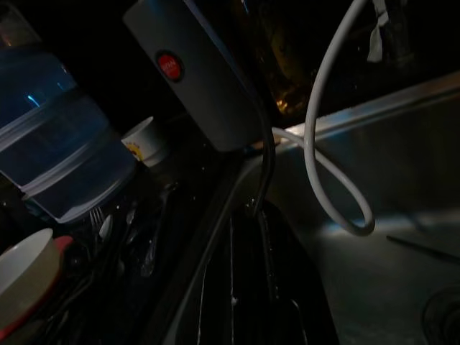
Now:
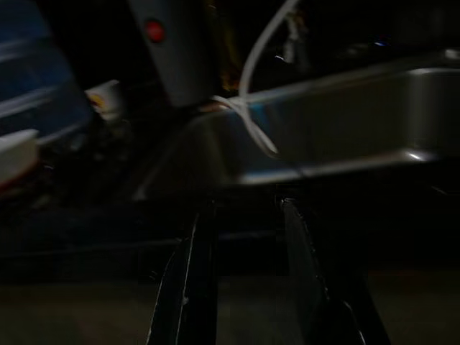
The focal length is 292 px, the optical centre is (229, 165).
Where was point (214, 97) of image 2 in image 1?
[270, 129]
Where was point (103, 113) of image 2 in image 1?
[143, 161]
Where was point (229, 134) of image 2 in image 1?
[297, 178]
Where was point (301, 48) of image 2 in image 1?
[397, 33]
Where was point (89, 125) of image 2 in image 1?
[132, 176]
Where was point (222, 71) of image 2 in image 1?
[274, 91]
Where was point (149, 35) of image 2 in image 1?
[165, 72]
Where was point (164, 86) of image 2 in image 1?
[201, 127]
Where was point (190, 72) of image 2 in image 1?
[229, 106]
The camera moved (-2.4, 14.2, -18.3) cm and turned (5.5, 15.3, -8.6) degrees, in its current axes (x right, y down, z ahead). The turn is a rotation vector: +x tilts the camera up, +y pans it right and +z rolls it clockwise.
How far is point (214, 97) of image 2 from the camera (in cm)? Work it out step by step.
Same point in image 1: (270, 129)
Lens distortion: small
Without the rotation = (270, 129) rotated by (-5.5, -15.3, 8.6) degrees = (195, 158)
Shift in y = 158 − 97 = 61 px
Pixels from centre = 158 − 165 = -7 px
Depth = (focal length × move down − pixels from centre × move ahead) ÷ shift = (292 × 14.2 − (-7) × (-18.3)) ÷ 61 = (4146.4 − 128.1) ÷ 61 = 4018.3 ÷ 61 = 65.9 cm
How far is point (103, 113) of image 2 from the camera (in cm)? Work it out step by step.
Same point in image 1: (143, 161)
Lens distortion: small
Without the rotation = (143, 161) rotated by (-5.5, -15.3, 8.6) degrees = (48, 170)
Shift in y = 170 − 113 = 57 px
Pixels from centre = 170 − 165 = 5 px
Depth = (focal length × move down − pixels from centre × move ahead) ÷ shift = (292 × 14.2 − 5 × (-18.3)) ÷ 57 = (4146.4 − (-91.5)) ÷ 57 = 4237.9 ÷ 57 = 74.3 cm
